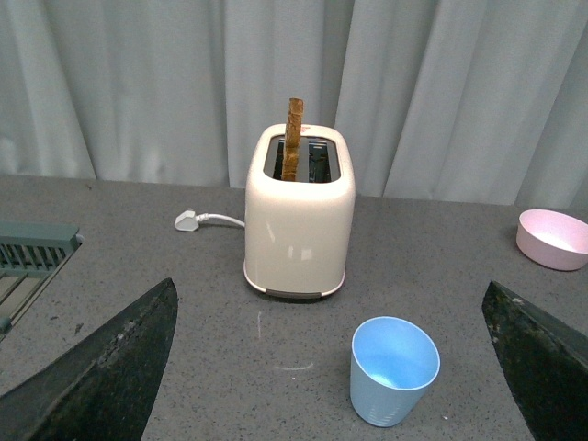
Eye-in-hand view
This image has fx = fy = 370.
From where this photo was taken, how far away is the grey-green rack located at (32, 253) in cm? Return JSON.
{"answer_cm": 58.3}
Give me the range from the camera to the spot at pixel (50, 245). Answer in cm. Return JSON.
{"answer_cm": 56.3}
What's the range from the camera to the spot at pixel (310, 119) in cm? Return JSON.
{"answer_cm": 64.6}
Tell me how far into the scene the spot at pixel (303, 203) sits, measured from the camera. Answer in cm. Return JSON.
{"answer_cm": 39.7}
